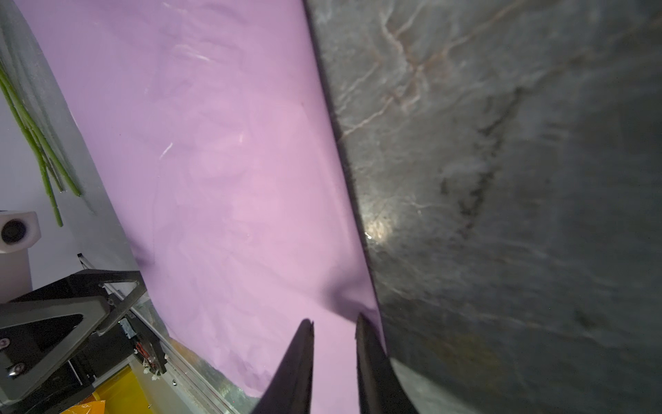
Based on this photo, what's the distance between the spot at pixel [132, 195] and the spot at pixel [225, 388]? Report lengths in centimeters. 18.1 cm
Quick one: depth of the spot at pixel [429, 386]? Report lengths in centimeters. 8.6 cm
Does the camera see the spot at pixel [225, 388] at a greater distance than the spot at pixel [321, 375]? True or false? true
